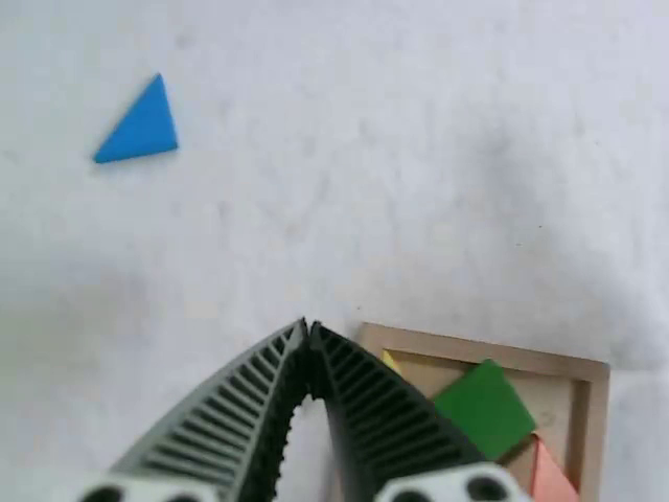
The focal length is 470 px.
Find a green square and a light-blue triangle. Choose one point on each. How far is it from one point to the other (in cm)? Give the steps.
Green square: pixel (482, 403), depth ≈ 20.6 cm
Light-blue triangle: pixel (144, 133), depth ≈ 20.2 cm
Difference across the image ≈ 18.6 cm
Depth difference = 20.6 - 20.2 = 0.4 cm
Straight-line distance = √(difference across the image² + depth difference²) = √(18.6² + 0.4²) = 18.6 cm
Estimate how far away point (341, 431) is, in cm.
9.3
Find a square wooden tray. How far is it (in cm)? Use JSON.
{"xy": [562, 389], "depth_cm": 22.0}
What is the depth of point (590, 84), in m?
0.251
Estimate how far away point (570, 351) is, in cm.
22.6
